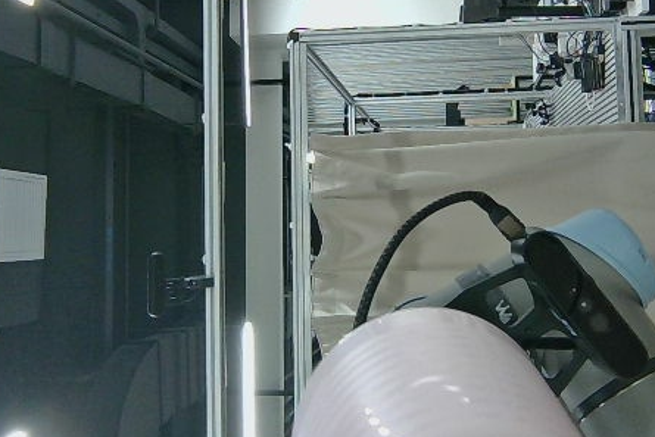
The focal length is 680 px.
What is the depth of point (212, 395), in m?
1.354
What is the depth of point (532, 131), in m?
1.909
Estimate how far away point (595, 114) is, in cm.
216.7
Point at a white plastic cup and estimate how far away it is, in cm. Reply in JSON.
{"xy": [429, 425], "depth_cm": 20.8}
